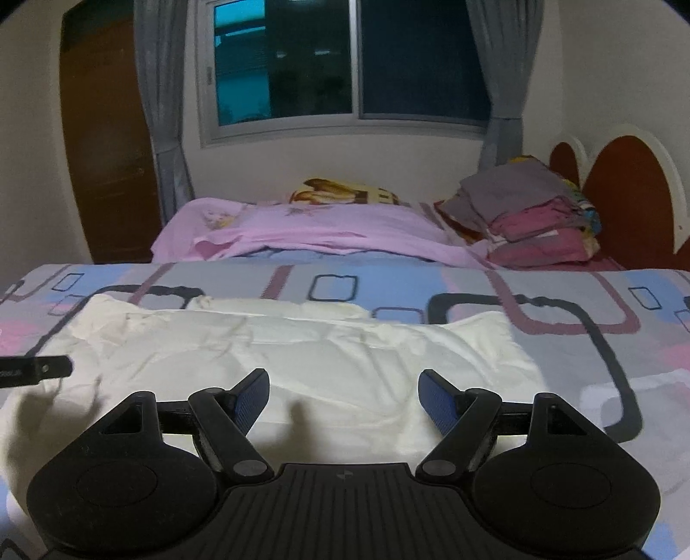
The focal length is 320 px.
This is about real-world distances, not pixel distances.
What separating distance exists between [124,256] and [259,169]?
1.200m

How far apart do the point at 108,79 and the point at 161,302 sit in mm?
2000

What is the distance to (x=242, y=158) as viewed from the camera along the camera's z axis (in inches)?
63.94

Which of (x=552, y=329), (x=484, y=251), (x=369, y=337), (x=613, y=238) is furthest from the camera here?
(x=613, y=238)

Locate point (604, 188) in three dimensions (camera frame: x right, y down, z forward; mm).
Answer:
(1163, -481, 1014)

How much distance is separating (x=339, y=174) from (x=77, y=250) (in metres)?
2.102

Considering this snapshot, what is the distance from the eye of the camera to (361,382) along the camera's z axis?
21.0cm

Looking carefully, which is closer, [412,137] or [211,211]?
[211,211]

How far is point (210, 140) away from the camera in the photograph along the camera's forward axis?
159.5 cm

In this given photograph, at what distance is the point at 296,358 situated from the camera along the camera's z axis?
0.227m

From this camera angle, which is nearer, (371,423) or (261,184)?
(371,423)

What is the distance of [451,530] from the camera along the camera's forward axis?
0.039m

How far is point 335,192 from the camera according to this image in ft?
4.531

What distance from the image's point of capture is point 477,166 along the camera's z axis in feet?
5.222

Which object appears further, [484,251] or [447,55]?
[447,55]

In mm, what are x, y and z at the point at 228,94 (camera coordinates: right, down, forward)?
(-647, -1157, 1492)

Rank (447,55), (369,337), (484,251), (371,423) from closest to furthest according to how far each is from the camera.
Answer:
(371,423) → (369,337) → (484,251) → (447,55)

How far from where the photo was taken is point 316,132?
5.148ft

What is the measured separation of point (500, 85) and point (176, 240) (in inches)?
66.39

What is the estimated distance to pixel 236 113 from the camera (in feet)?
5.095

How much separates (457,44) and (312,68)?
818 mm

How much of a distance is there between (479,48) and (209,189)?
172.3cm

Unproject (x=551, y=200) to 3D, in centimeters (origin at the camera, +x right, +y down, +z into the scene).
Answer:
(82.2, -38.2, 103.6)
